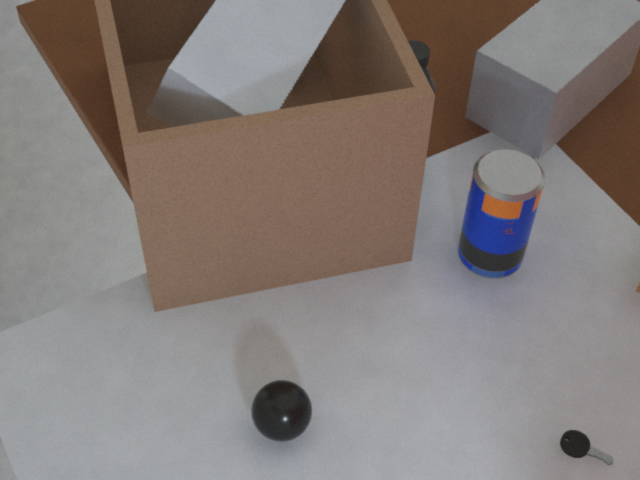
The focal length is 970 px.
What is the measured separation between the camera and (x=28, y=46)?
2356 mm

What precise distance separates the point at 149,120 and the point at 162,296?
266 mm

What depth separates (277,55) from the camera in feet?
2.795

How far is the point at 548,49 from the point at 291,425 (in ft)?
1.661

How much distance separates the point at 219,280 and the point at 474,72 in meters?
0.373

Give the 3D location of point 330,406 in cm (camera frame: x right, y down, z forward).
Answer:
(0.9, 14.9, 87.2)

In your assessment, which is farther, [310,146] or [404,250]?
[404,250]

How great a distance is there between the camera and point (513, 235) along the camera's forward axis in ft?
2.999

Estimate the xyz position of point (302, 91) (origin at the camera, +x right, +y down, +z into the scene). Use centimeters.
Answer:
(-2.0, -17.4, 113.9)

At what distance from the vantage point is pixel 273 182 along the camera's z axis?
84.2cm

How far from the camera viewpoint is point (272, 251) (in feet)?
2.994

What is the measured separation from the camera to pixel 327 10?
0.891 metres

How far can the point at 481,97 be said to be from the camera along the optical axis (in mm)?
1082

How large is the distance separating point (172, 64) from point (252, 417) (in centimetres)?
30.5

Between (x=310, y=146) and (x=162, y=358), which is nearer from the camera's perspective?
(x=310, y=146)

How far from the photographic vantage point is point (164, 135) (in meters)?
0.777

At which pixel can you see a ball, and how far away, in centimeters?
(281, 410), 81.2 centimeters

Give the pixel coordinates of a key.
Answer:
(581,447)

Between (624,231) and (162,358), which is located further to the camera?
(624,231)
